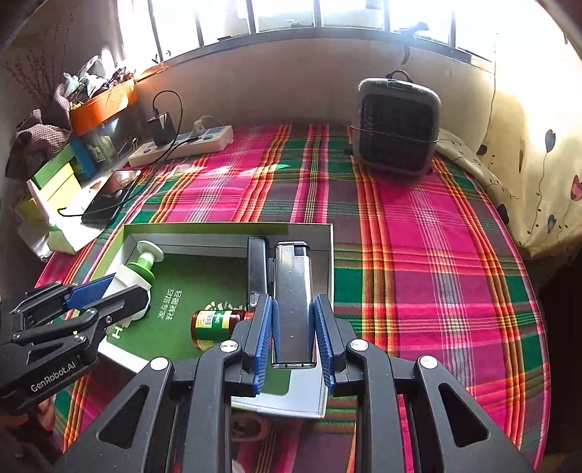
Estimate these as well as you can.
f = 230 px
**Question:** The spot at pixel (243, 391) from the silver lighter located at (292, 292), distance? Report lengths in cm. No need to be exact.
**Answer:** 6

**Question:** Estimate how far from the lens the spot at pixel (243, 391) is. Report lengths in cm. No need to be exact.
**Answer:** 6

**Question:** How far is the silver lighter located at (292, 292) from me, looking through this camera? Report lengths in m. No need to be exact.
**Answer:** 0.12

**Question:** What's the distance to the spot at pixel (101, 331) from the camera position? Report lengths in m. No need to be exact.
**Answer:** 0.09

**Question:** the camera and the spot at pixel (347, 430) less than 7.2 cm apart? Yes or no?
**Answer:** no

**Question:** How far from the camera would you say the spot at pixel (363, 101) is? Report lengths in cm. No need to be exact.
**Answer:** 24

